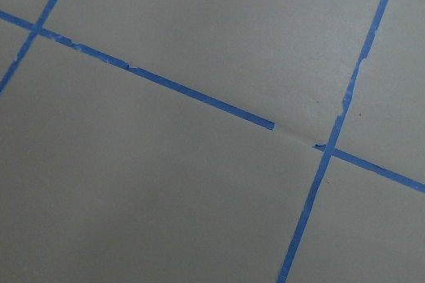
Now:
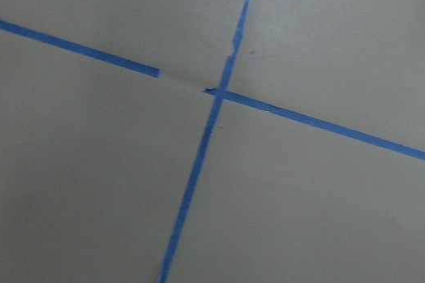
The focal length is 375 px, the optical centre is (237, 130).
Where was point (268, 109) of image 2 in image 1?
[373, 170]
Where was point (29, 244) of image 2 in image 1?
[146, 274]
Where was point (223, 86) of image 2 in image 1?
[332, 143]
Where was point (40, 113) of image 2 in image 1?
[167, 153]
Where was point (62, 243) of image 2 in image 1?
[175, 277]
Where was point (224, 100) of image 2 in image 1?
[332, 157]
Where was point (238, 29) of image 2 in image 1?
[349, 92]
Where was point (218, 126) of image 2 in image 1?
[325, 181]
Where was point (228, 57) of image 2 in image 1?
[337, 117]
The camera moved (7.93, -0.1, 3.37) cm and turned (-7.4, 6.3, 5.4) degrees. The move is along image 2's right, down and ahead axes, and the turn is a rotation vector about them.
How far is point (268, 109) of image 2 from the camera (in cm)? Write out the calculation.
Same point in image 1: (373, 170)
Lens distortion: small
Corrected for the turn = (373, 170) rotated by (7.4, -6.3, -5.4) degrees = (328, 110)
Disparity in x = 328 − 268 = 60 px
Pixels from centre = 328 − 237 = 91 px
Depth = (focal length × move right − pixels from centre × move ahead) ÷ disparity = (375 × 7.93 − 91 × 3.37) ÷ 60 = (2973.75 − 306.67) ÷ 60 = 2667.08 ÷ 60 = 44.5 cm
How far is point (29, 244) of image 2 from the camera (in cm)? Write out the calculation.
Same point in image 1: (146, 274)
Lens distortion: small
Corrected for the turn = (146, 274) rotated by (7.4, -6.3, -5.4) degrees = (118, 234)
Disparity in x = 118 − 29 = 89 px
Pixels from centre = 118 − 237 = -119 px
Depth = (focal length × move right − pixels from centre × move ahead) ÷ disparity = (375 × 7.93 − (-119) × 3.37) ÷ 89 = (2973.75 − (-401.03)) ÷ 89 = 3374.78 ÷ 89 = 37.9 cm
